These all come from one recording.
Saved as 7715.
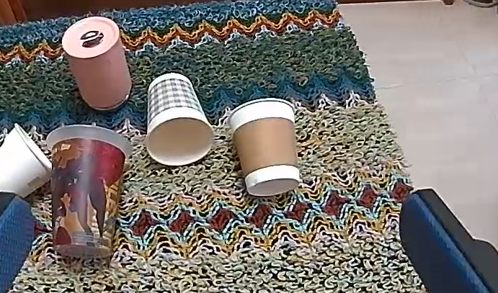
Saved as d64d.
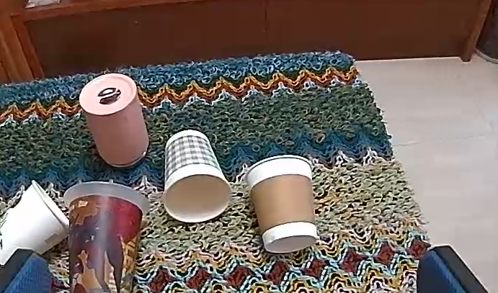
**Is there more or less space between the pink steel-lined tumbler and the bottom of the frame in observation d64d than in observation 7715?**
Less

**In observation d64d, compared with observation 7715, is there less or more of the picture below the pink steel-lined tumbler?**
Less

